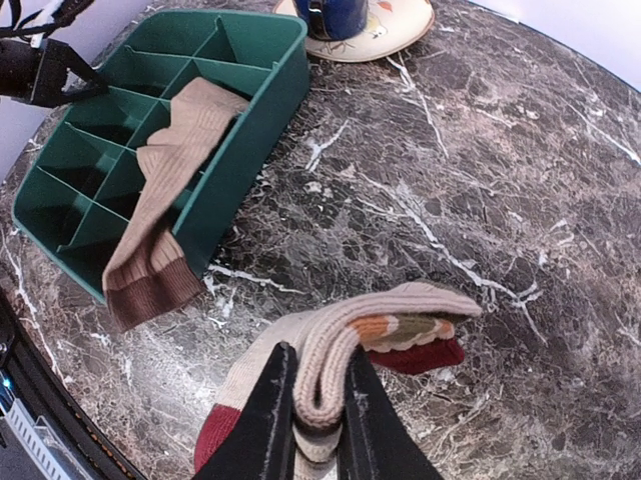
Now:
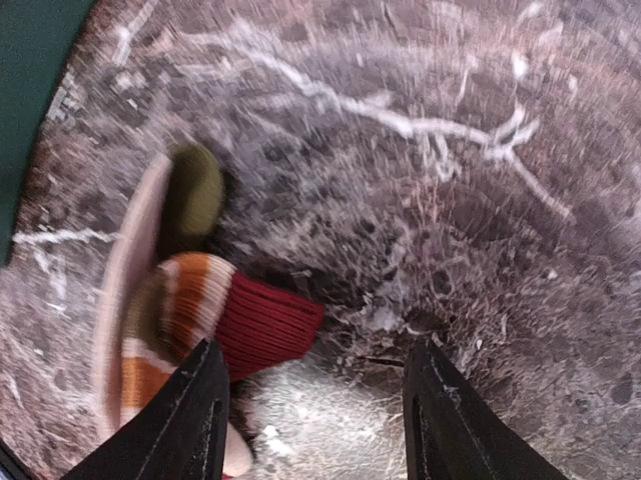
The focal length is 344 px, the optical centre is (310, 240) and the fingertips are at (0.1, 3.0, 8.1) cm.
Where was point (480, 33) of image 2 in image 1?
[527, 237]
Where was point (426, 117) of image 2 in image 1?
[489, 280]
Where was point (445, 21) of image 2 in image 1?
[512, 225]
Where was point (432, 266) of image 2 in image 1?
[474, 353]
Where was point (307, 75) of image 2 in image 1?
[437, 239]
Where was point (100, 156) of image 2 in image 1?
[290, 235]
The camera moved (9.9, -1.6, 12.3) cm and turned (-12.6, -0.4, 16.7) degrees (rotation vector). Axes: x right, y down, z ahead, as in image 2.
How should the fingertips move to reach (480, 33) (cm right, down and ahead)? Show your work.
Same point in image 1: (527, 237)
Lens distortion: too large to triangulate
Depth: about 13.5 cm
Right of the camera: about 8.4 cm
Down from the camera: about -10.3 cm
Offset = (right, down, depth) - fingertips = (8.4, -10.3, 13.5) - (0.1, 3.0, 8.1) = (8.3, -13.3, 5.4) cm
Would closing now pinch that exact spot? no
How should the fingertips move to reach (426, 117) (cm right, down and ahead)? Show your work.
Same point in image 1: (489, 280)
Lens distortion: too large to triangulate
Depth: about 13.9 cm
Right of the camera: about 5.1 cm
Down from the camera: about -5.4 cm
Offset = (right, down, depth) - fingertips = (5.1, -5.4, 13.9) - (0.1, 3.0, 8.1) = (5.0, -8.4, 5.8) cm
Would closing now pinch that exact spot? no
